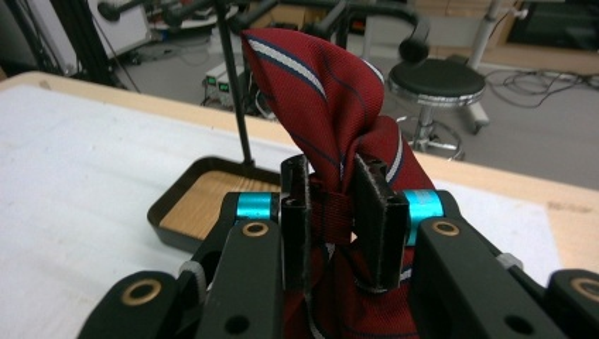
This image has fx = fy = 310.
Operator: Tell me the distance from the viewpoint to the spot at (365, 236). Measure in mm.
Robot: About 84 millimetres from the camera.
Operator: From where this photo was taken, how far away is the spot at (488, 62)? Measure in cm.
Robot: It's about 211.8 centimetres away.
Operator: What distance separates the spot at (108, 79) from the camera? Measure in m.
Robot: Roughly 1.306 metres.
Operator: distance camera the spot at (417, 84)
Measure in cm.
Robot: That's 100.4 centimetres.
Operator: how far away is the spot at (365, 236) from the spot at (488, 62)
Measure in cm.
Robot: Estimated: 252.6 centimetres.
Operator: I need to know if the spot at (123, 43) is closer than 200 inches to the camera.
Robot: yes
